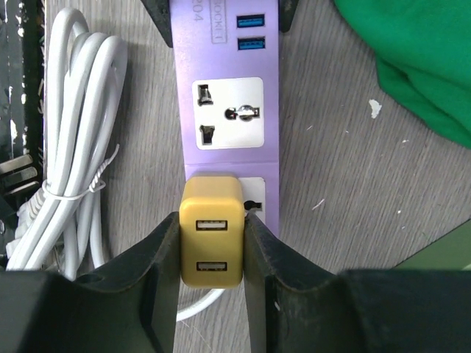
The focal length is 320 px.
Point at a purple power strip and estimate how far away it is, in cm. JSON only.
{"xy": [211, 59], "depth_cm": 14.7}
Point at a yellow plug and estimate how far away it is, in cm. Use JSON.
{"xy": [211, 212], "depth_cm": 12.4}
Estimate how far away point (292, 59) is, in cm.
17.4
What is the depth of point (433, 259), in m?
0.192
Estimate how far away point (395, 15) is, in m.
0.146
